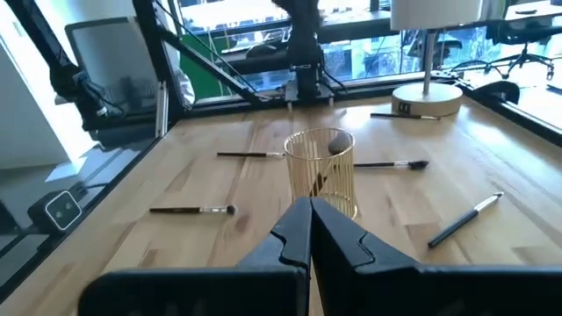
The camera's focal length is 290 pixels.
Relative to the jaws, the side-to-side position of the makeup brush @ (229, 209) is 9.0 centimeters left.
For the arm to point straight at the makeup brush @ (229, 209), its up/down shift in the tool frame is 14.9 centimeters down.
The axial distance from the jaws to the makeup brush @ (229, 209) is 24.9 centimeters.
